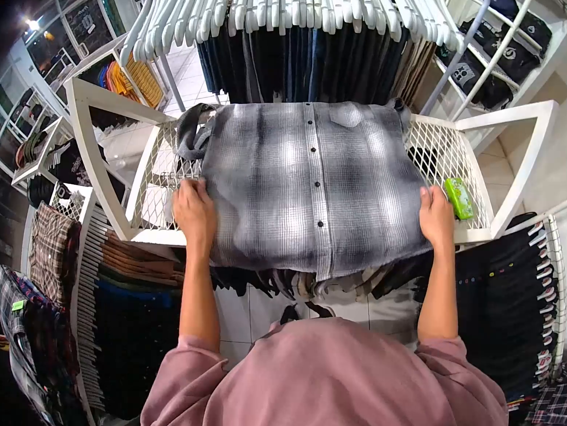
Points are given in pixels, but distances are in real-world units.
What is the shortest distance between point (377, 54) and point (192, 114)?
45.98 inches

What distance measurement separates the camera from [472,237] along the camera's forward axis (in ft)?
1.341

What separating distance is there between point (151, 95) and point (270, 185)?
7.427ft

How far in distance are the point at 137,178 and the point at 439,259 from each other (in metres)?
0.730

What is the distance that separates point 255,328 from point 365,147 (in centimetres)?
131.6

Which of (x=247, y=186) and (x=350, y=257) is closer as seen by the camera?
(x=350, y=257)

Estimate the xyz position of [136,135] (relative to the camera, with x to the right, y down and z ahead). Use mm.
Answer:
(-1650, -817, 1975)

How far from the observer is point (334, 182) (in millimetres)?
475

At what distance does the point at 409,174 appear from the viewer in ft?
1.418

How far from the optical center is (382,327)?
122.1 cm

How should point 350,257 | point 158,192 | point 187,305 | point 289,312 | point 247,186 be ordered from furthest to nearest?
point 289,312
point 158,192
point 247,186
point 350,257
point 187,305

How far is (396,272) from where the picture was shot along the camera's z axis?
0.656m

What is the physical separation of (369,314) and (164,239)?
1350 millimetres

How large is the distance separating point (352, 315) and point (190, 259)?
50.72 inches

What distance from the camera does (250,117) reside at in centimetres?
55.8

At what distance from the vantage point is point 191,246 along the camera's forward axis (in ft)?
1.298

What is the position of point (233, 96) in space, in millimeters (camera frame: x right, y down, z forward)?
(-373, -809, 1406)

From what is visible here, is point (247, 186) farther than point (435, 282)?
Yes

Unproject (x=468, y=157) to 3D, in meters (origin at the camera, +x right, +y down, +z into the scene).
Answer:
(0.544, -0.167, 0.488)

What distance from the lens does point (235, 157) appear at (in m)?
0.513

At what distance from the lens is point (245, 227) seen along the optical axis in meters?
0.449

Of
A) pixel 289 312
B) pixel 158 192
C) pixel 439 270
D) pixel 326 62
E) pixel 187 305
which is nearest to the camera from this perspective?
pixel 439 270
